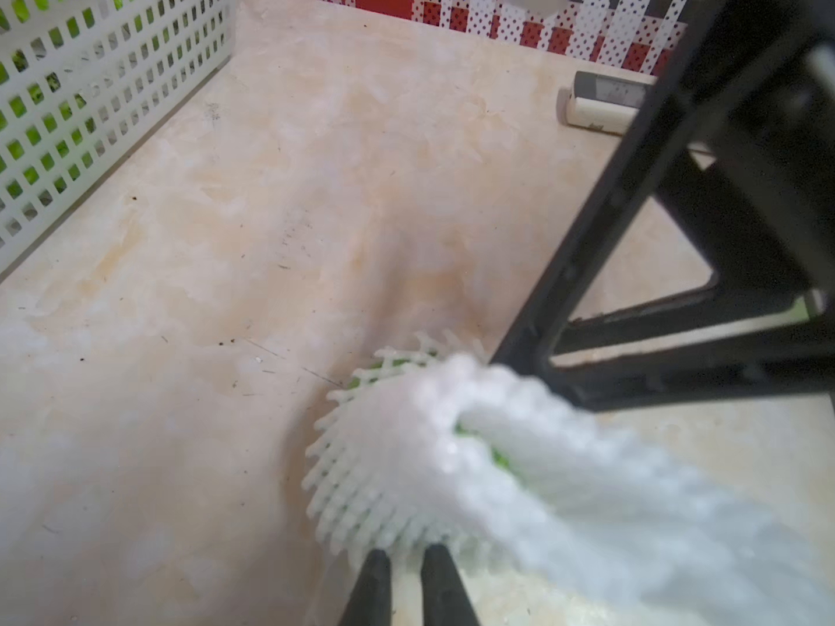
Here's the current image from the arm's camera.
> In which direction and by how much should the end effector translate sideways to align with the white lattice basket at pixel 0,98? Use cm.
Approximately 16.8 cm to the left.
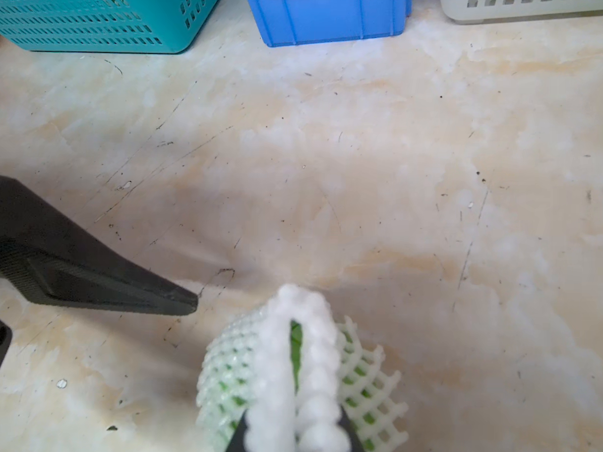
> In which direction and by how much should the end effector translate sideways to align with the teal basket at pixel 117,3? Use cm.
Approximately 14.8 cm to the left.
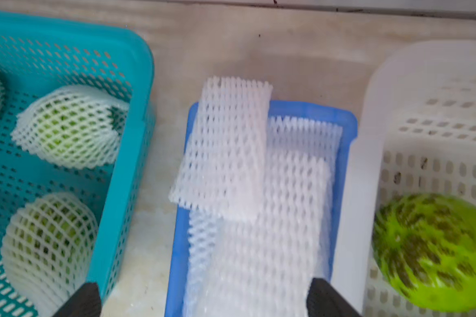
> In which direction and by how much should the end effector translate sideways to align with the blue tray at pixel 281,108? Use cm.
Approximately 6.5 cm to the right.
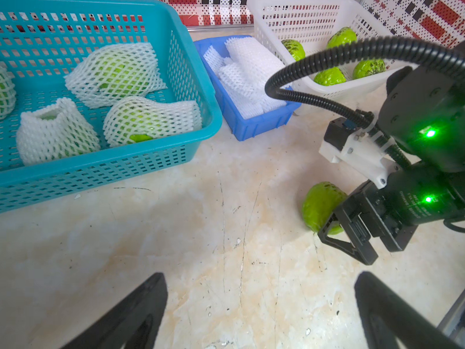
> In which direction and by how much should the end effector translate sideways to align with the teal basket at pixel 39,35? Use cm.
Approximately 31.0 cm to the left.
